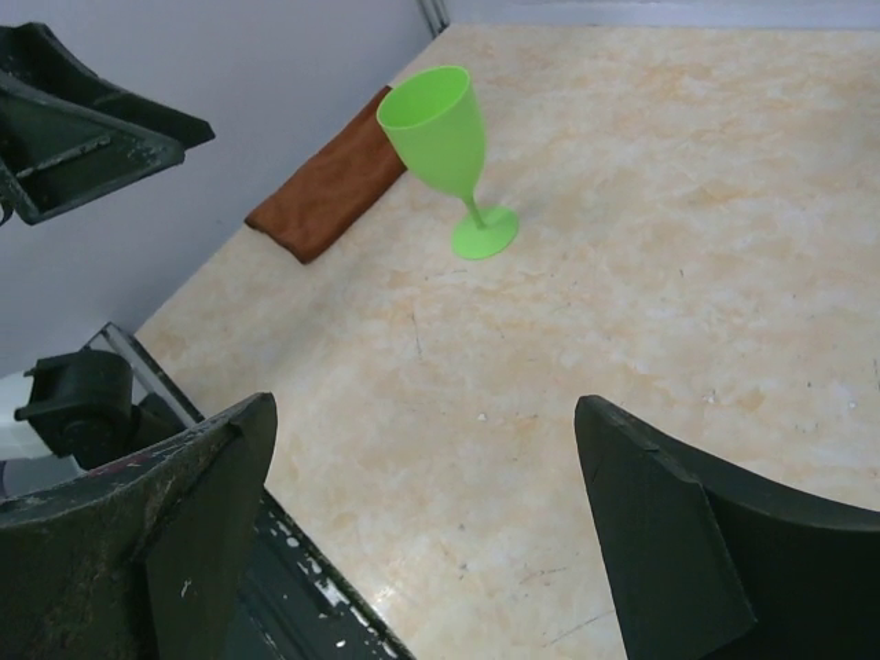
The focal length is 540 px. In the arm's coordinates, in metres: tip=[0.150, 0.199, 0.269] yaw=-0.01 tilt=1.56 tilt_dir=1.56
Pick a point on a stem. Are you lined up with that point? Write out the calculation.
Stem: pixel (469, 200)
Where the gripper would land if it went straight down: (586, 609)
Offset right in the image ≈ -0.040 m
Offset up in the image ≈ 0.355 m
Image right, in the arm's axes = (cos(yaw), sin(yaw)) = (cos(-0.01), sin(-0.01)) = (1.000, -0.010)
Image up, in the arm's axes = (-sin(yaw), cos(yaw)) = (0.010, 1.000)
Move = offset right × image right + offset up × image up = -0.040 × (1.000, -0.010) + 0.355 × (0.010, 1.000) = (-0.036, 0.355) m
Target = tip + move = (0.150, 0.199) + (-0.036, 0.355) = (0.114, 0.554) m
Length of the move = √((-0.036)² + 0.355²) = 0.357 m
Lined up (within 0.02 m)? 0.357 ≥ 0.02, so no
